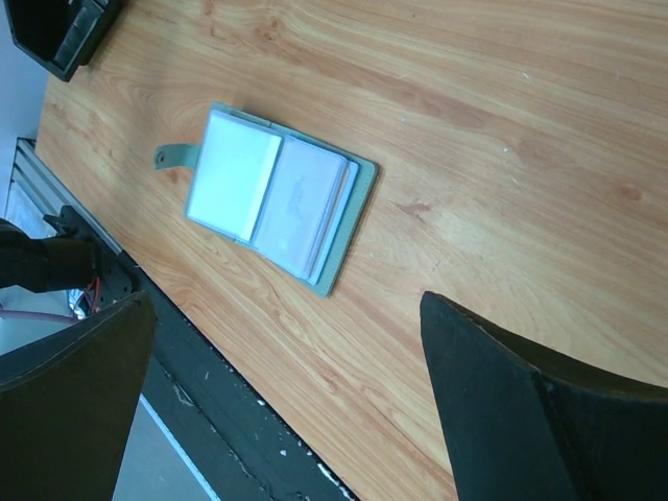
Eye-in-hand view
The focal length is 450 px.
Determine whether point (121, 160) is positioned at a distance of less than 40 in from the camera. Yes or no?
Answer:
Yes
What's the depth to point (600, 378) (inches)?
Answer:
Estimated at 3.3 in.
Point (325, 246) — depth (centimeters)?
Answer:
Roughly 32.7 cm from the viewpoint.
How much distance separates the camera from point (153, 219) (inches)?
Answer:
Looks like 18.2 in.
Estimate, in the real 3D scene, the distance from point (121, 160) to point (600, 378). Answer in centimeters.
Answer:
About 52.1 cm, straight-line.
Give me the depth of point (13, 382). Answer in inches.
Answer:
The camera is 2.7 in from point (13, 382).
